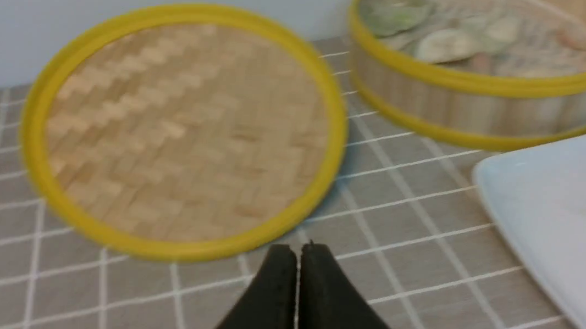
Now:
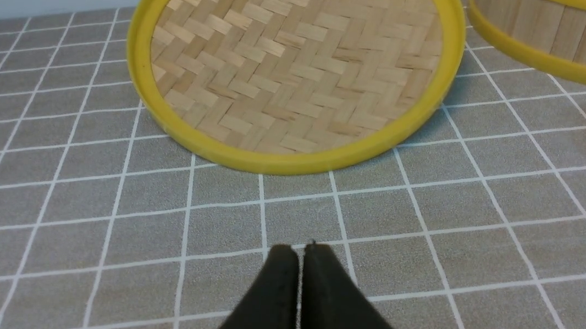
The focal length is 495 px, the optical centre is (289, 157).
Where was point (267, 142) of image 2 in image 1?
[176, 230]
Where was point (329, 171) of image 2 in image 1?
[238, 254]
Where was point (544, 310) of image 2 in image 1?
out of view
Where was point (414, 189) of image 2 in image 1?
hidden
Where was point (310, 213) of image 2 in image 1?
[223, 302]
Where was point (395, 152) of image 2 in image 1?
[298, 228]
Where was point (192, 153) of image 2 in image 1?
[101, 247]
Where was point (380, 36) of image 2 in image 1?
[275, 114]
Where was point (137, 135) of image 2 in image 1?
[42, 232]
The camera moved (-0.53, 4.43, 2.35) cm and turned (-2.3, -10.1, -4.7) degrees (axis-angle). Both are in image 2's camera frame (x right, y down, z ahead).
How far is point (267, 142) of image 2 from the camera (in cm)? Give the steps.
Match in image 1: (176, 230)
Lens distortion: small
Corrected for the turn = (176, 230) rotated by (2.3, 10.1, 4.7) degrees = (261, 203)
Shift in y = 203 − 142 = 61 px
Pixels from centre = 203 − 157 = 46 px
Depth = (focal length × move down − pixels from centre × move ahead) ÷ shift = (495 × 4.43 − 46 × 2.35) ÷ 61 = (2192.85 − 108.1) ÷ 61 = 2084.75 ÷ 61 = 34.2 cm
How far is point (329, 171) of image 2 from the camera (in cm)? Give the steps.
Match in image 1: (238, 254)
Lens distortion: small
Corrected for the turn = (238, 254) rotated by (2.3, 10.1, 4.7) degrees = (319, 232)
Shift in y = 232 − 171 = 61 px
Pixels from centre = 232 − 157 = 75 px
Depth = (focal length × move down − pixels from centre × move ahead) ÷ shift = (495 × 4.43 − 75 × 2.35) ÷ 61 = (2192.85 − 176.25) ÷ 61 = 2016.6 ÷ 61 = 33.1 cm
